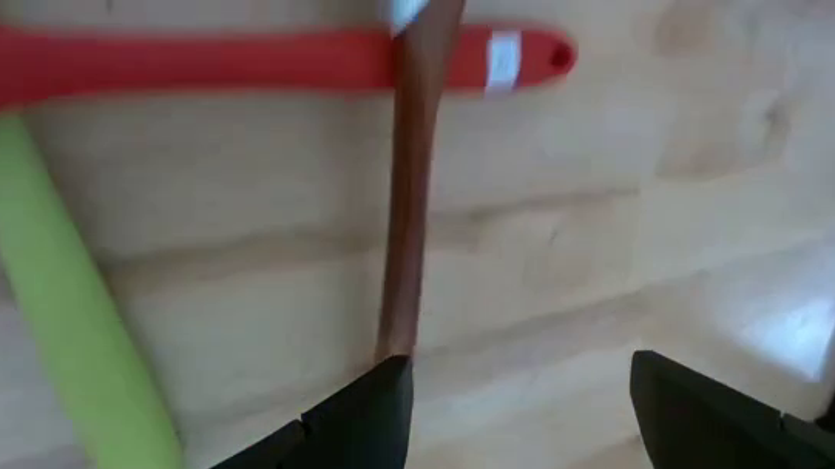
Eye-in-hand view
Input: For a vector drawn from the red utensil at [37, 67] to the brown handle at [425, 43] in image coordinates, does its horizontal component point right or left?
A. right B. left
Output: A.
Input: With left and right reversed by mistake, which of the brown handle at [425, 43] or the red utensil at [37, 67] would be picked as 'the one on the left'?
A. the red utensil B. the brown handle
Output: B.
